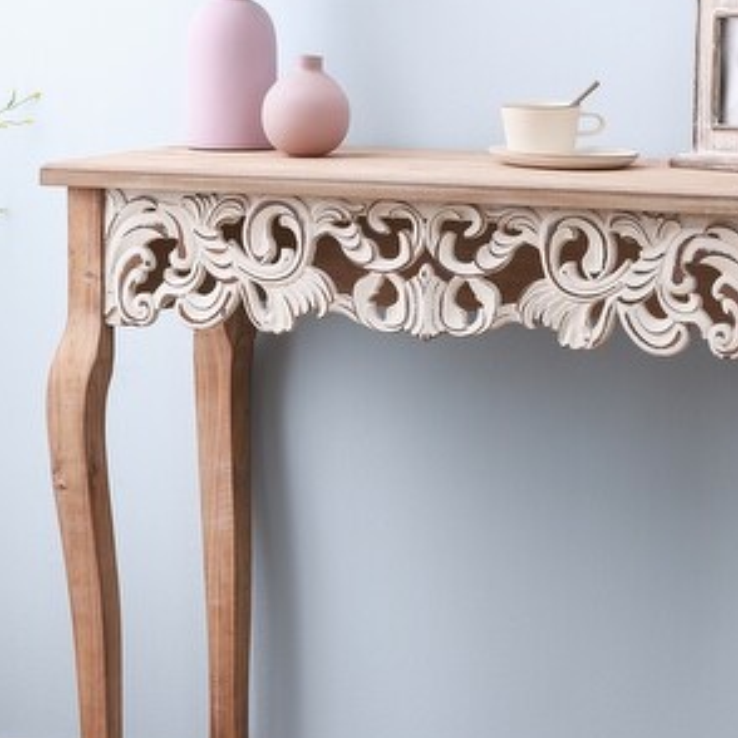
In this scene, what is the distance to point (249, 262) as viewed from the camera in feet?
17.1

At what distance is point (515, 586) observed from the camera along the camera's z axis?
578 cm

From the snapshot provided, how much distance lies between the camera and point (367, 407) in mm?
5864

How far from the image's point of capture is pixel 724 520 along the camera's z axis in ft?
18.4

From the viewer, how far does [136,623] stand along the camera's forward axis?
20.1 feet

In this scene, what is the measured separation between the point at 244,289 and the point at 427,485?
69 cm

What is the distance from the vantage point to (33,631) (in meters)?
6.21

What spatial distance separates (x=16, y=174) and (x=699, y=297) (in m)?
1.52

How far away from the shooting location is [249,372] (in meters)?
5.93

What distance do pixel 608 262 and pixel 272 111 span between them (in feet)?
2.19

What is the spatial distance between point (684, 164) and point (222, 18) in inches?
27.9

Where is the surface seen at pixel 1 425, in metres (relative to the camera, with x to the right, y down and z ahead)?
(-0.52, 0.08, 6.21)

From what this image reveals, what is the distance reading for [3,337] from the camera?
20.3 ft

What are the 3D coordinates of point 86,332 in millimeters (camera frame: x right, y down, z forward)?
(-343, -44, 5369)

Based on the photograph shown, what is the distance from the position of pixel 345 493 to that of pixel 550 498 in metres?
0.32

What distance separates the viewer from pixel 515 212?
4989mm

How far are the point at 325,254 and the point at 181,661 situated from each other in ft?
2.97

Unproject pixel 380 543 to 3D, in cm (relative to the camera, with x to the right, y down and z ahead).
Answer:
(2, 23, 589)
